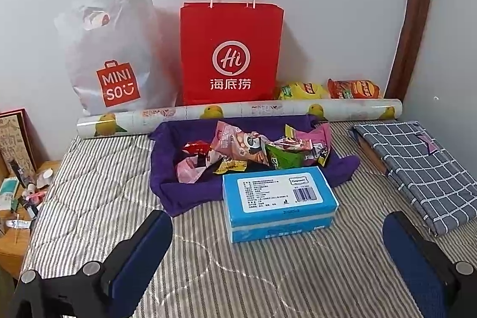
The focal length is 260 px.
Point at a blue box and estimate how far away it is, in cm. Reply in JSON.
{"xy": [271, 203], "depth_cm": 34.6}
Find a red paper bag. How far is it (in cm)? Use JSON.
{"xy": [229, 41], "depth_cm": 53.0}
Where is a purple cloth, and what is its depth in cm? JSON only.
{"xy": [179, 197], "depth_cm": 38.1}
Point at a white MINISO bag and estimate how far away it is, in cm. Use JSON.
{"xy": [108, 39], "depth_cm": 41.1}
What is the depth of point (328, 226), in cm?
38.9
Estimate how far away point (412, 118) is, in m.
0.827
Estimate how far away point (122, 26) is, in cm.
40.6
